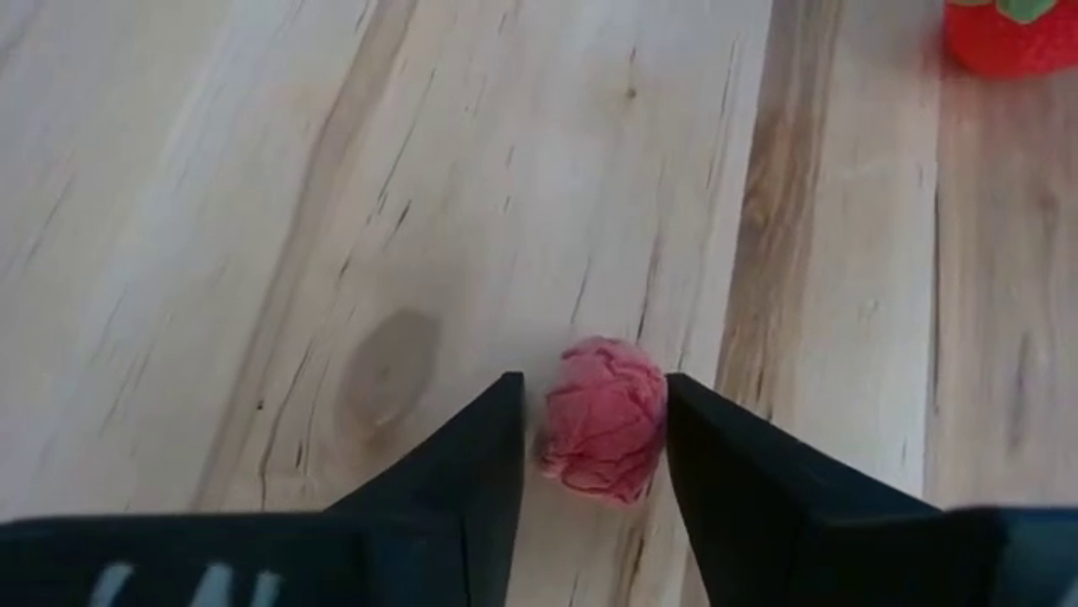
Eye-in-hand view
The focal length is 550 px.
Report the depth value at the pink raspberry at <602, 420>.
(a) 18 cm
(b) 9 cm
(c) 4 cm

(b) 9 cm

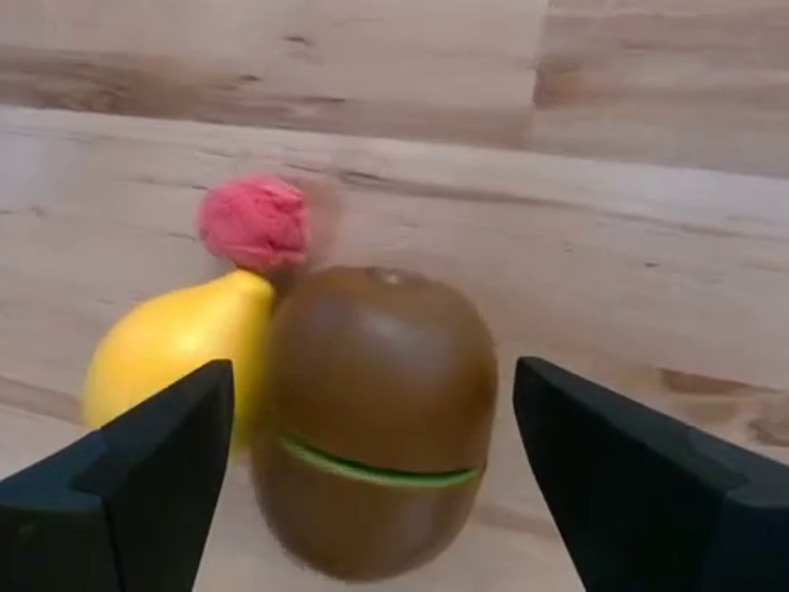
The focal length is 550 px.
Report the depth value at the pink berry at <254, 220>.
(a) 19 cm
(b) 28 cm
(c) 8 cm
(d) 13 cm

(d) 13 cm

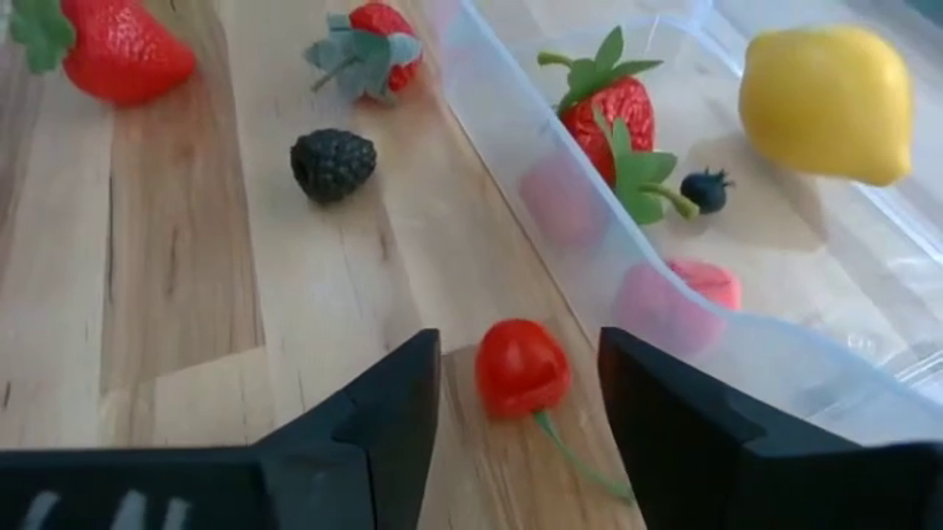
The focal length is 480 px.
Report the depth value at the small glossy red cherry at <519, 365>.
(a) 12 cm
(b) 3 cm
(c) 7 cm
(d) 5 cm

(a) 12 cm

